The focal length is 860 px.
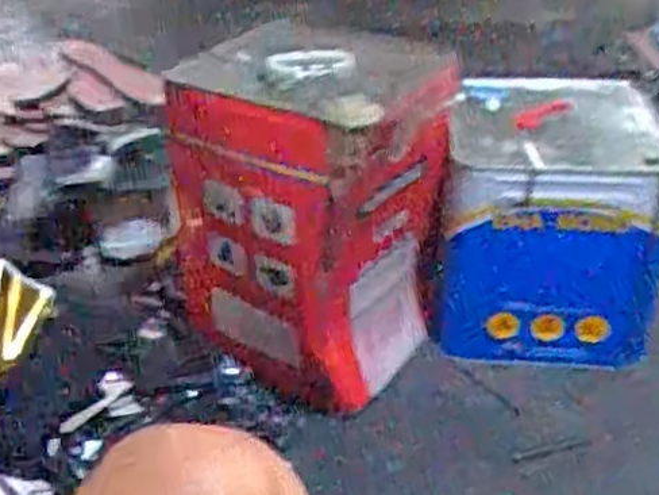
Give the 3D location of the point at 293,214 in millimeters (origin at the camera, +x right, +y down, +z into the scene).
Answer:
(-36, -33, 863)

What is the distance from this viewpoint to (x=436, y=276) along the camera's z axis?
0.948 m

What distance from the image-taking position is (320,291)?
0.948 meters

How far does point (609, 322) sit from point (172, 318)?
1.640ft

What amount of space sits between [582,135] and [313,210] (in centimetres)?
29.9

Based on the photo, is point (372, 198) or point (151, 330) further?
point (151, 330)

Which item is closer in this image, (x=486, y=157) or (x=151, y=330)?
(x=486, y=157)

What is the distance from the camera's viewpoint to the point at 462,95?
3.374 feet

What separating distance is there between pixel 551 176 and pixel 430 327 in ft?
0.740

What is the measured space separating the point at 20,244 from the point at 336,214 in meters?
0.512

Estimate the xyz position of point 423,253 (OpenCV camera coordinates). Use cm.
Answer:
(10.4, 0.7, 95.2)

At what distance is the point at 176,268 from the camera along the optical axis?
39.25 inches

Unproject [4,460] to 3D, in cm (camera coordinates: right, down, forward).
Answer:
(-33.3, 21.8, 88.3)

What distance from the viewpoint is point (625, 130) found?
3.048 ft

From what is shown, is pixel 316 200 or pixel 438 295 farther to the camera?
pixel 438 295

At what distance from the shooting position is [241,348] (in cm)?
96.9

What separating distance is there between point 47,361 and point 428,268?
43.8cm

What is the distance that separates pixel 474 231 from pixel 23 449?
0.530 meters

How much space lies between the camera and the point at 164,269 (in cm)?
103.5

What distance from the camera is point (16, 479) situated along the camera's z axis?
0.885 m

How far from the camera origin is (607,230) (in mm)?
904
